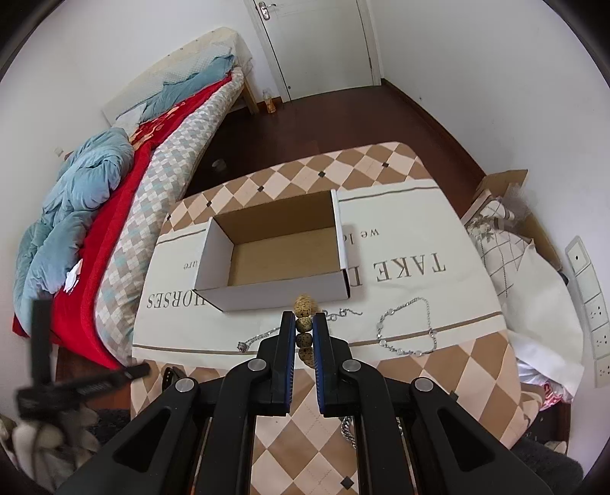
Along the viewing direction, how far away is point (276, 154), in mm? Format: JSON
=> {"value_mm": 1324}
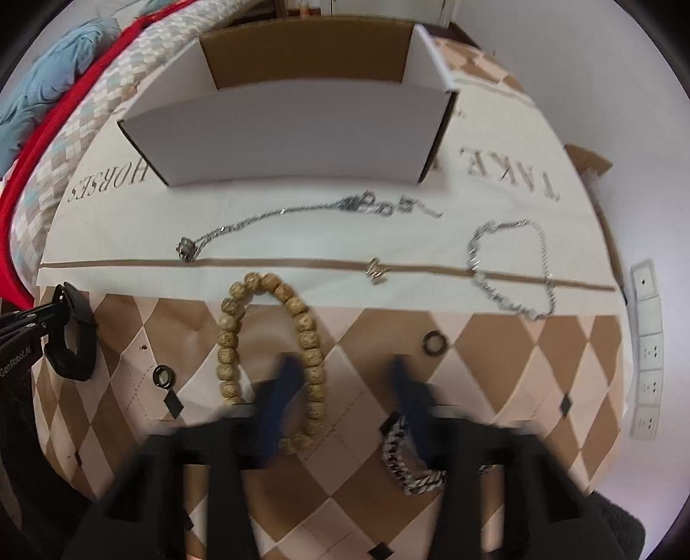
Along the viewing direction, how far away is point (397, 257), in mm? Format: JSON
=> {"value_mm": 141}
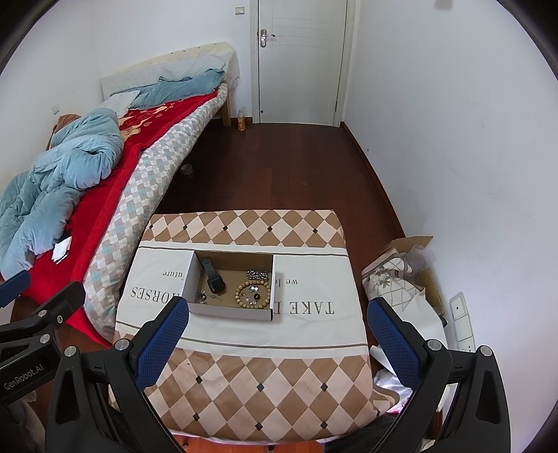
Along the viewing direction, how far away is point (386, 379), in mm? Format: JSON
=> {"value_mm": 589}
